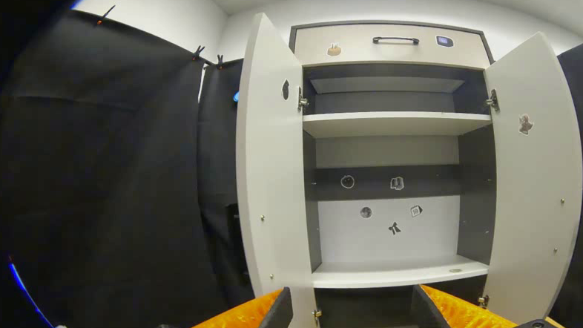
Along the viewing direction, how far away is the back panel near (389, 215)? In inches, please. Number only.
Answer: 27.0
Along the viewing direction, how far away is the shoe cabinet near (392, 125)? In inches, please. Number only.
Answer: 21.4
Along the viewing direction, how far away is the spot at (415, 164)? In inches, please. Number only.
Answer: 26.4
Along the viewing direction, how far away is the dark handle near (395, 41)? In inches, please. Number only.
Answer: 17.8
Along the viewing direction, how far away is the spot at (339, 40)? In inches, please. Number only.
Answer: 19.1
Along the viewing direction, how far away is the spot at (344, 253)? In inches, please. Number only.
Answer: 28.2
